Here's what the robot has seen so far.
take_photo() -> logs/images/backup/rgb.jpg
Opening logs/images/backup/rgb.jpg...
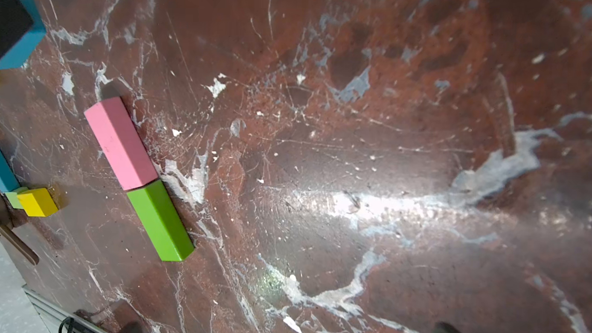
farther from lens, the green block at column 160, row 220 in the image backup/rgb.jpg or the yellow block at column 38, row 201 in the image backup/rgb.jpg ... yellow block
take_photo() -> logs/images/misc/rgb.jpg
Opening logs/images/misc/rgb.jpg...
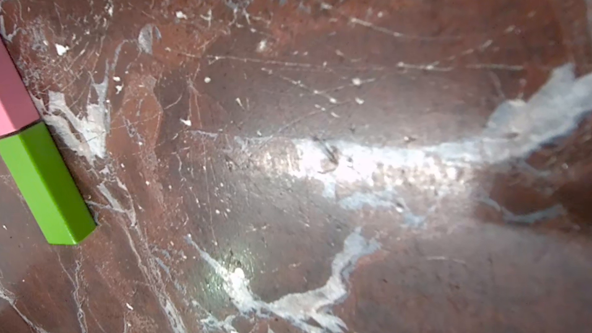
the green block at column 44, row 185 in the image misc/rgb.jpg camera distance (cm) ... 20.6
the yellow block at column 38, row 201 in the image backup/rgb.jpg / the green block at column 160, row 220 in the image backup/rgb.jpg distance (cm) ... 23.4
